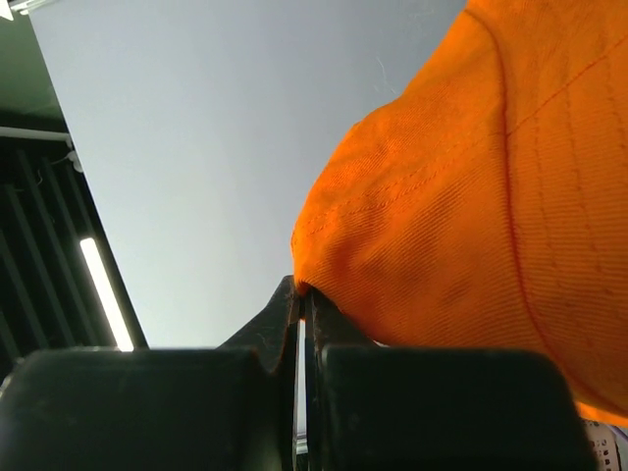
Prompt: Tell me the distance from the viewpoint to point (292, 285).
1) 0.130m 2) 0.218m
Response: 1)

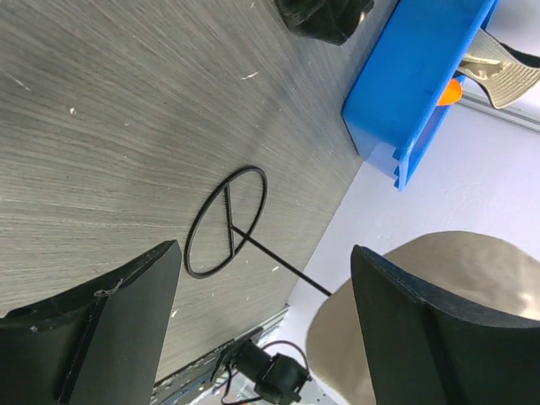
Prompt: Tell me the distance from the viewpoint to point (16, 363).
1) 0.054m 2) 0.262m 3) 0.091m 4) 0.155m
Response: 1)

